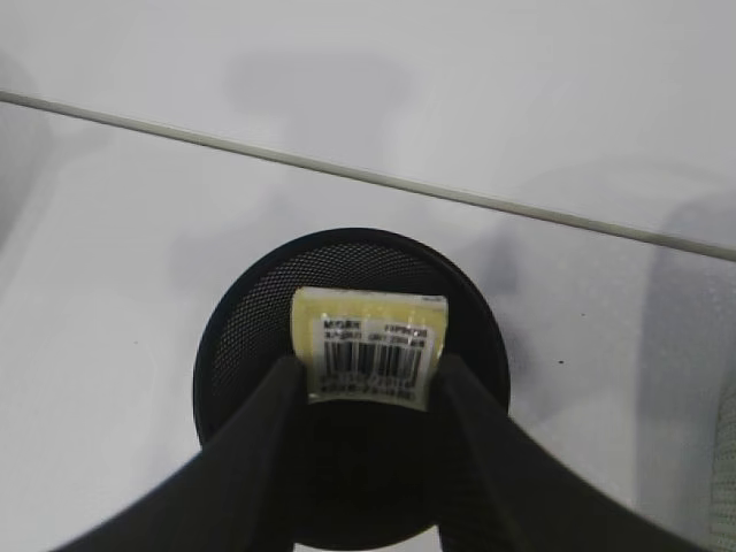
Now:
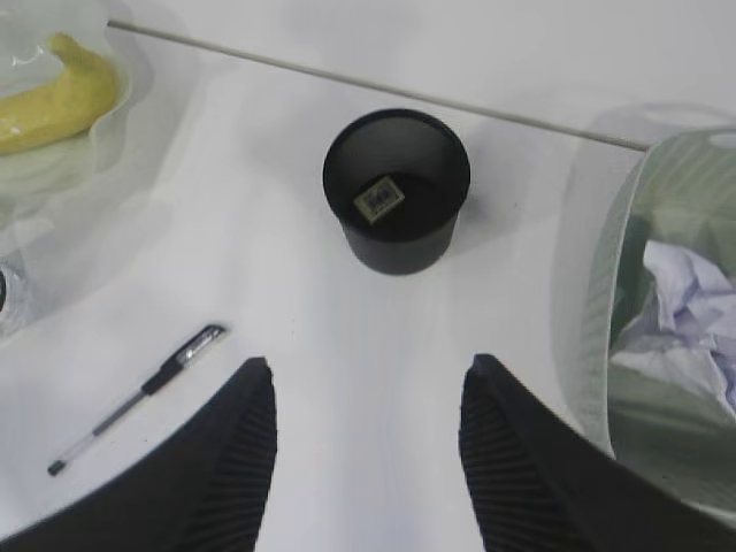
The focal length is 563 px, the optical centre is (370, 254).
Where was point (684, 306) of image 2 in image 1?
out of view
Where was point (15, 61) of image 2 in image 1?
out of view
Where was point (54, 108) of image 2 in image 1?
out of view
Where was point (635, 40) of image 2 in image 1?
[715, 96]
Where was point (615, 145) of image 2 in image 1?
[709, 256]
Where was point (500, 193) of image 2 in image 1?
[534, 339]
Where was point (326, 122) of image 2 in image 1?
[247, 224]
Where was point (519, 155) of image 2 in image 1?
[558, 275]
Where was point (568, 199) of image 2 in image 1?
[646, 348]
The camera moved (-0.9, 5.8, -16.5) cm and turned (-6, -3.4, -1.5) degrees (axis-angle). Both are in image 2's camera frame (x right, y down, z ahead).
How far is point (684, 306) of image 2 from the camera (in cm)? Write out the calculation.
Same point in image 1: out of view, so can't triangulate
Depth ≈ 31.8 cm
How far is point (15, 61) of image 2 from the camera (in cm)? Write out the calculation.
Same point in image 1: out of view, so can't triangulate
Depth ≈ 46.8 cm
